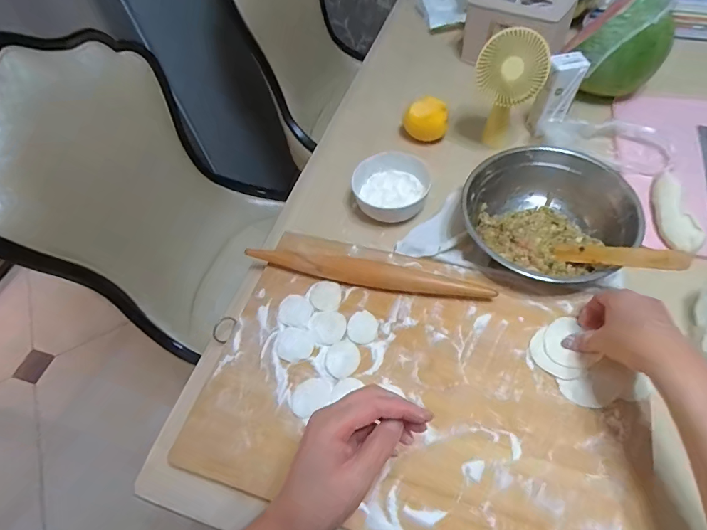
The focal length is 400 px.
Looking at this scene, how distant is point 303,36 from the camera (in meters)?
1.067

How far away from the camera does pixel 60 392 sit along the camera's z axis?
1396mm

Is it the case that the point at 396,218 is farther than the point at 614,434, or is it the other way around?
the point at 396,218

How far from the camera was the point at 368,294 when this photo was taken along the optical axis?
50.2 cm

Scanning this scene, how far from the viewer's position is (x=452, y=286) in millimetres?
470

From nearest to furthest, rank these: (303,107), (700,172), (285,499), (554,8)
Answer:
(285,499)
(700,172)
(554,8)
(303,107)

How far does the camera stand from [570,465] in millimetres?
371

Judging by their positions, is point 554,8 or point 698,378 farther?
point 554,8

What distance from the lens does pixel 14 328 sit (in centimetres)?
133.9

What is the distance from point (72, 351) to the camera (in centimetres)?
136.0

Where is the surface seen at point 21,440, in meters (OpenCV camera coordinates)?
(-1.092, 0.582, 1.374)

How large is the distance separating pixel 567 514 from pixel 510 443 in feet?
0.238

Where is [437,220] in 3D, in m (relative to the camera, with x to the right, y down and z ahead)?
(0.122, -0.063, 0.573)

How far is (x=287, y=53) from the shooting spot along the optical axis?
3.355ft

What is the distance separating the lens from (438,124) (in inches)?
24.83

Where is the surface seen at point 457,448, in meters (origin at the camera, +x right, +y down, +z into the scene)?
(0.105, 0.184, 0.394)

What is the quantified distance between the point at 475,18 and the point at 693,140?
406 mm

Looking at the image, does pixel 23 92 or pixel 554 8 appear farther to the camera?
pixel 554 8

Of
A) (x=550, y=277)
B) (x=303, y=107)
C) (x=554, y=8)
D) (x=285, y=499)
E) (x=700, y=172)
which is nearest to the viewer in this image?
(x=285, y=499)

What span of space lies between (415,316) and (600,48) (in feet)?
1.606

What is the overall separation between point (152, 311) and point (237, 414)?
50.0cm

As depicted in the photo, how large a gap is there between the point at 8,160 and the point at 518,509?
0.744m

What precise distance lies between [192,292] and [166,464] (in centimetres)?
52.0
